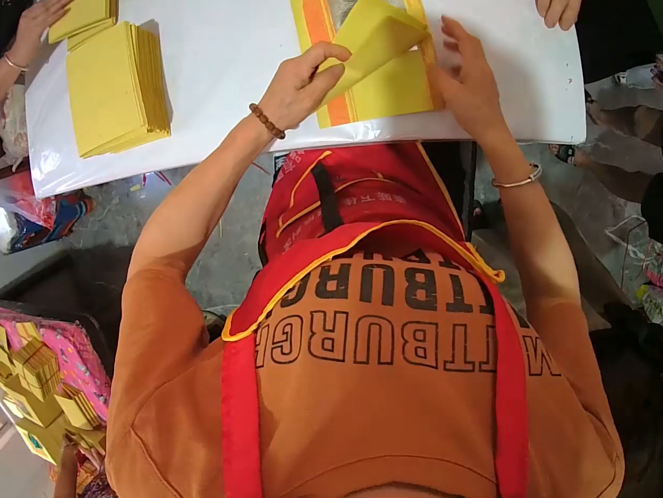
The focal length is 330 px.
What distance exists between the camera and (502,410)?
147 millimetres

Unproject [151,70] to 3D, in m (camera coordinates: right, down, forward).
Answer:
(-0.241, -0.241, 0.344)

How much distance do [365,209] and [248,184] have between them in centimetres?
102.1

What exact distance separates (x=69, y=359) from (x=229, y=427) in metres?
1.061

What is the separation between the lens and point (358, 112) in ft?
1.208

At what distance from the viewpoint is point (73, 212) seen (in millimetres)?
1390

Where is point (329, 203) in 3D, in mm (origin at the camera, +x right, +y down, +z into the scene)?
(-3, -64, 456)

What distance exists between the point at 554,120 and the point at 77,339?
1.284 metres

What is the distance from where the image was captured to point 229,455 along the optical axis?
144 mm

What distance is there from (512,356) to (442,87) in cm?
27.1

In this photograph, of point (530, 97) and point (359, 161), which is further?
point (359, 161)

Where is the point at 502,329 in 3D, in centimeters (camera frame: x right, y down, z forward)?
(10.8, 5.0, 18.2)

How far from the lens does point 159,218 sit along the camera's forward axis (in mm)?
300

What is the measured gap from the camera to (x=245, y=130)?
12.45 inches

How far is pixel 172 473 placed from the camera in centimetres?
13.3

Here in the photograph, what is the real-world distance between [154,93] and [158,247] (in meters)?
0.228

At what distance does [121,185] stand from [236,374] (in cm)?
173.7

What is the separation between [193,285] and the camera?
5.263 ft

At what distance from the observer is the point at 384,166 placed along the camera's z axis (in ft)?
1.580
